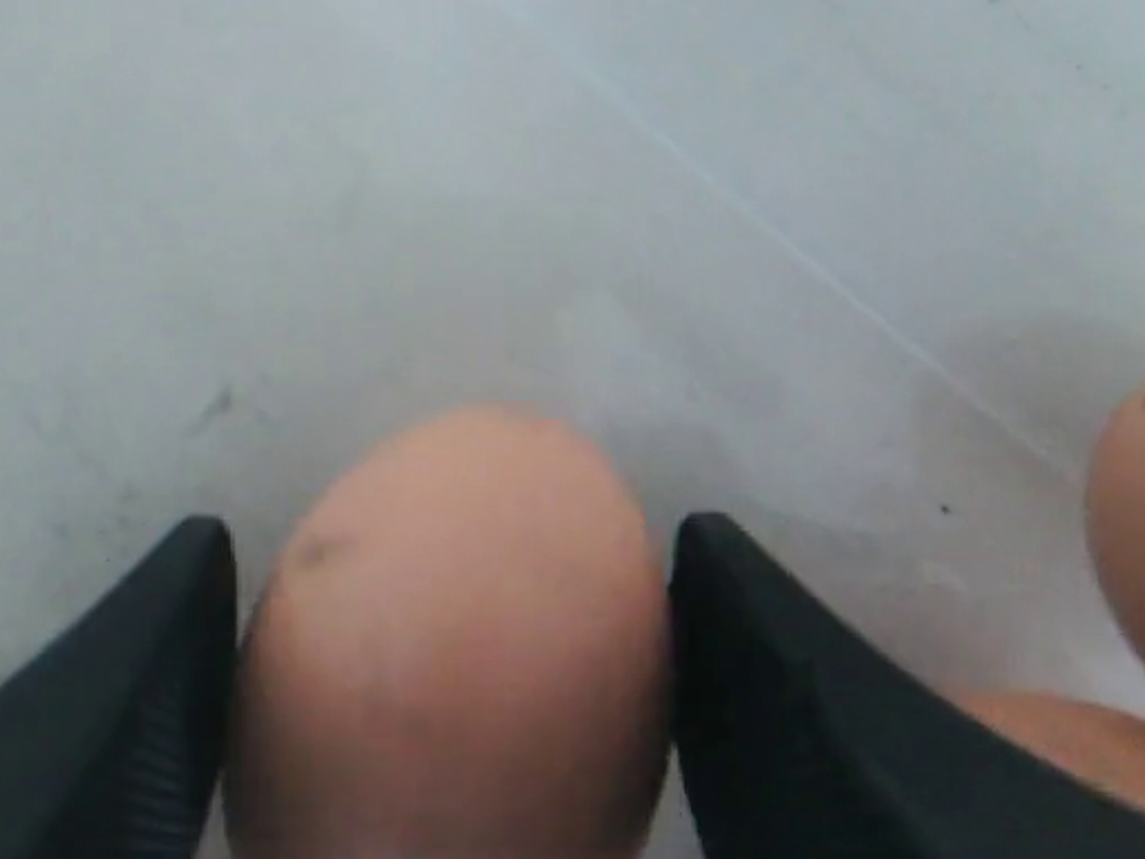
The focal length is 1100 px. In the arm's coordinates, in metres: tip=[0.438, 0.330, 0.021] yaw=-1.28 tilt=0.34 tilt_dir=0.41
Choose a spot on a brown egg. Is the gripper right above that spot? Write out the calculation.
Brown egg: at (450, 694)
Where the gripper would land: (459, 592)
Gap right in the image ≈ -0.001 m
Gap up in the image ≈ -0.002 m
Image right, in the arm's axes = (cos(yaw), sin(yaw)) = (cos(-1.28), sin(-1.28)) = (0.287, -0.958)
Image up, in the arm's axes = (-sin(yaw), cos(yaw)) = (0.958, 0.287)
Move = gap right × image right + gap up × image up = -0.001 × (0.287, -0.958) + (-0.002) × (0.958, 0.287) = (-0.002, 0.000) m
Target = tip + move = (0.438, 0.330) + (-0.002, 0.000) = (0.436, 0.330) m
Length of the move = √((-0.002)² + 0.000²) = 0.002 m
Lined up (within 0.02 m)? 0.002 < 0.02, so yes
